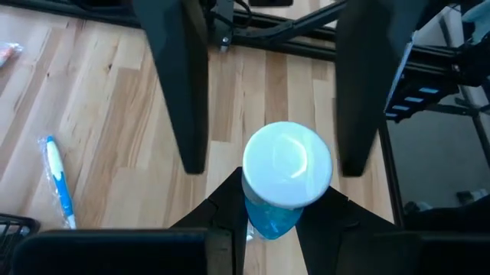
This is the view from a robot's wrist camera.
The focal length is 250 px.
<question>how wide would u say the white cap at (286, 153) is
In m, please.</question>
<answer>0.023</answer>
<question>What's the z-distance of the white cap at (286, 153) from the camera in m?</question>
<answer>0.065</answer>
